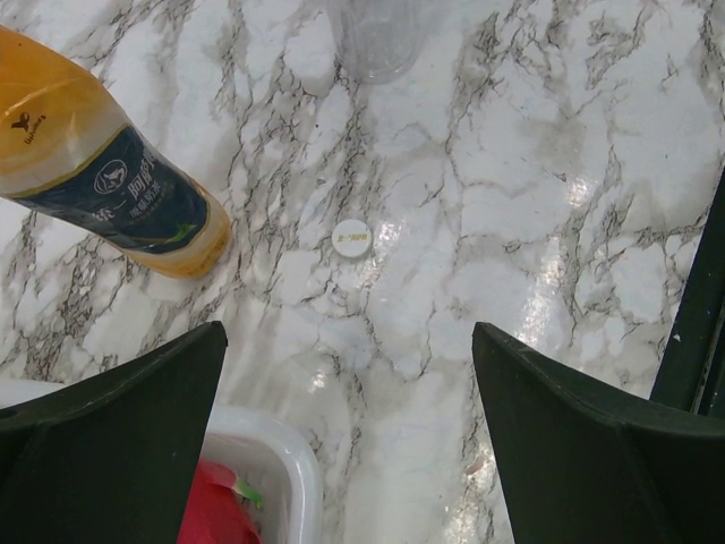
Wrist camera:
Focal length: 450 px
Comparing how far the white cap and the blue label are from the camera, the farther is the white cap.
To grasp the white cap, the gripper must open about 3 centimeters.
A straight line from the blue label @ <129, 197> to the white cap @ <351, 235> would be 15 centimeters long.
